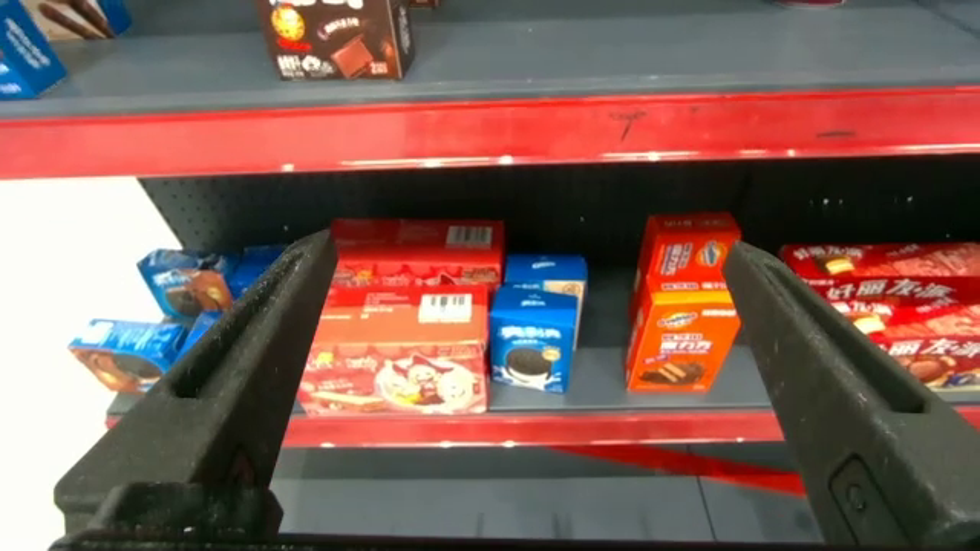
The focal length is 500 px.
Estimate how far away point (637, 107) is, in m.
0.30
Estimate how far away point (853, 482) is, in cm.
8.2
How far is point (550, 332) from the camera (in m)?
0.55
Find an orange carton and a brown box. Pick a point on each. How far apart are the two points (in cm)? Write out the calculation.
Orange carton: at (685, 322), depth ≈ 51.7 cm
Brown box: at (334, 39), depth ≈ 31.7 cm
Offset in the image plane ≈ 35.8 cm
Depth offset = 51.7 - 31.7 = 20.0 cm
Straight-line distance = sqrt(offset in the image plane^2 + depth offset^2) = sqrt(35.8^2 + 20.0^2) = 41.0 cm
